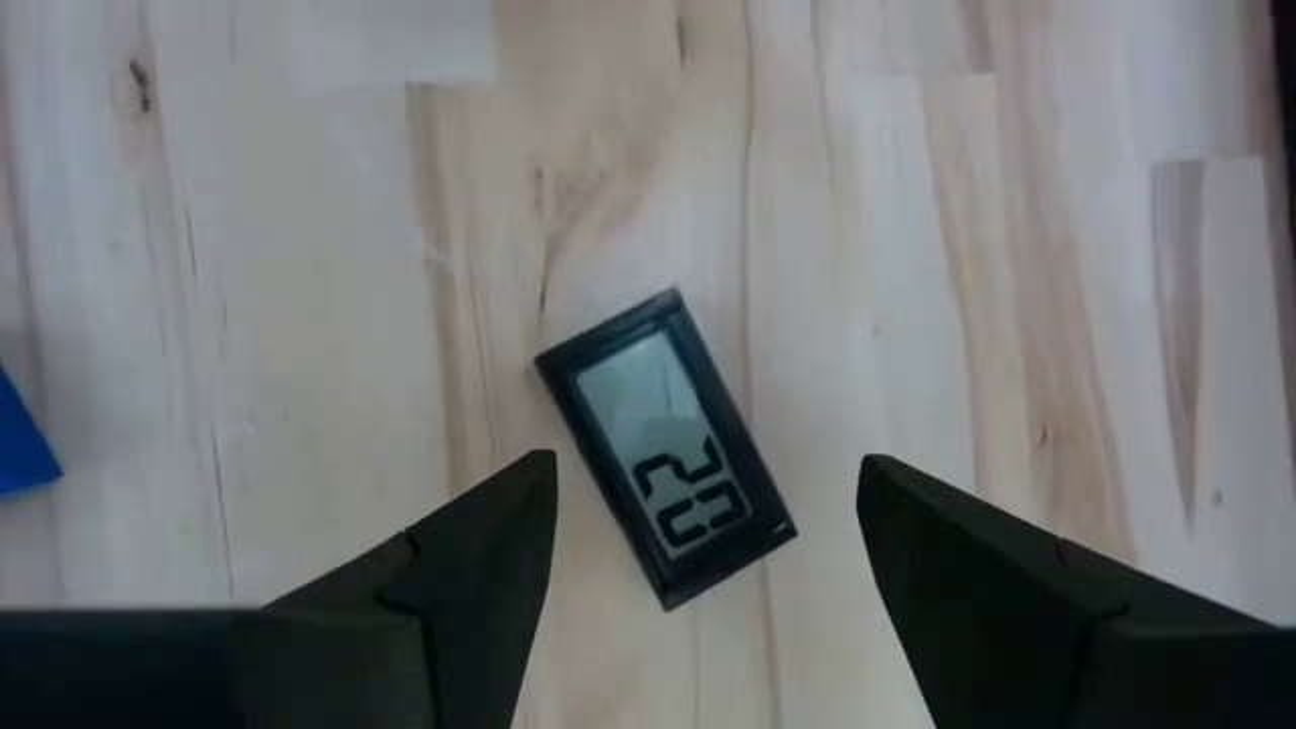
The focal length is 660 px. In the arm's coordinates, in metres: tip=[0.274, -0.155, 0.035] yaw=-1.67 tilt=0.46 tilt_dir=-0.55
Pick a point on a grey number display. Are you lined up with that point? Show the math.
Grey number display: at (663, 450)
Where the gripper would land: (661, 460)
Error right in the picture ~ 0.001 m
Error up in the picture ~ 0.002 m
Picture right, in the arm's axes = (cos(yaw), sin(yaw)) = (cos(-1.67), sin(-1.67)) = (-0.099, -0.995)
Picture up, in the arm's axes = (-sin(yaw), cos(yaw)) = (0.995, -0.099)
Move = error right * picture right + error up * picture up = 0.001 * (-0.099, -0.995) + 0.002 * (0.995, -0.099) = (0.002, -0.001) m
Target = tip + move = (0.274, -0.155) + (0.002, -0.001) = (0.276, -0.156) m
Length of the move = sqrt(0.002**2 + (-0.001)**2) = 0.002 m
Lined up (within 0.02 m)? 0.002 < 0.02, so yes
